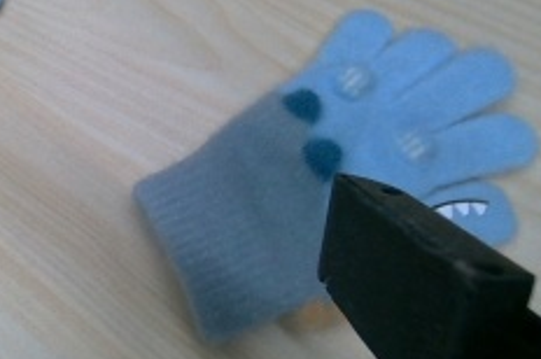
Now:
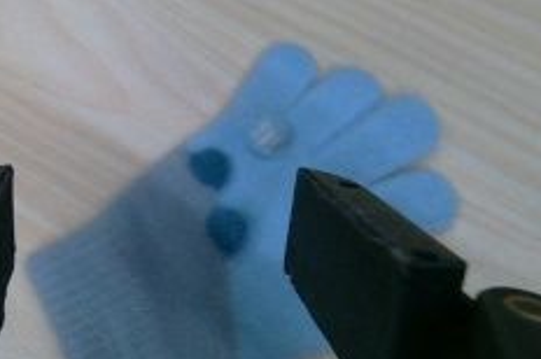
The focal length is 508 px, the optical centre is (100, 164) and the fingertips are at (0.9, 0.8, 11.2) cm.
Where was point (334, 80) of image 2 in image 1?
[410, 38]
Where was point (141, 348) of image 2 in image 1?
[248, 259]
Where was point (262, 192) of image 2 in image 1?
[352, 127]
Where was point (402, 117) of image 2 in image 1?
[477, 66]
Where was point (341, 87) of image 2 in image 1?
[417, 43]
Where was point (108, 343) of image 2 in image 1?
[217, 253]
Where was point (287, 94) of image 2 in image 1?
[369, 49]
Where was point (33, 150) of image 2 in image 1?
[134, 101]
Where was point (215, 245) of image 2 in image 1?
[312, 170]
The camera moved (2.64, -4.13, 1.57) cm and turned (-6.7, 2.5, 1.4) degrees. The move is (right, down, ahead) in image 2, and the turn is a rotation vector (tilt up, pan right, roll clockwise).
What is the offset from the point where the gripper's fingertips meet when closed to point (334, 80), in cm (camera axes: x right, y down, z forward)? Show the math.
In image 1: (410, 38)
Lens distortion: small
With the camera's turn undone = (410, 38) rotated by (6.7, -2.5, -1.4) degrees = (387, -31)
Disparity in y = -31 - 80 = -111 px
Pixels from centre = -31 - 164 = -195 px
Depth = (focal length × move down - pixels from centre × move ahead) / disparity = (508 × (-4.13) - (-195) × 1.57) / (-111) = (-2098.04 - (-306.15)) / (-111) = -1791.89 / (-111) = 16.1 cm
Right of the camera = (x - centre x) × depth / focal length = (334 - 100) × 16.1 / 508 = 7.4 cm
Down from the camera = (y - centre y) × depth / focal length = (80 - 164) × 16.1 / 508 = -2.7 cm
Offset = (right, down, depth) - fingertips = (7.4, -2.7, 16.1) - (0.9, 0.8, 11.2) = (6.5, -3.5, 4.9) cm
Would closing now pinch that exact spot? no
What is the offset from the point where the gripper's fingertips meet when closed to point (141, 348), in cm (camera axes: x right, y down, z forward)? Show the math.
In image 1: (248, 259)
Lens distortion: small
With the camera's turn undone = (248, 259) rotated by (6.7, -2.5, -1.4) degrees = (224, 195)
Disparity in y = 195 - 348 = -153 px
Pixels from centre = 195 - 164 = 31 px
Depth = (focal length × move down - pixels from centre × move ahead) / disparity = (508 × (-4.13) - 31 × 1.57) / (-153) = (-2098.04 - 48.67) / (-153) = -2146.71 / (-153) = 14.0 cm
Right of the camera = (x - centre x) × depth / focal length = (141 - 100) × 14.0 / 508 = 1.1 cm
Down from the camera = (y - centre y) × depth / focal length = (348 - 164) × 14.0 / 508 = 5.1 cm
Offset = (right, down, depth) - fingertips = (1.1, 5.1, 14.0) - (0.9, 0.8, 11.2) = (0.2, 4.3, 2.8) cm
Would closing now pinch that exact spot? no
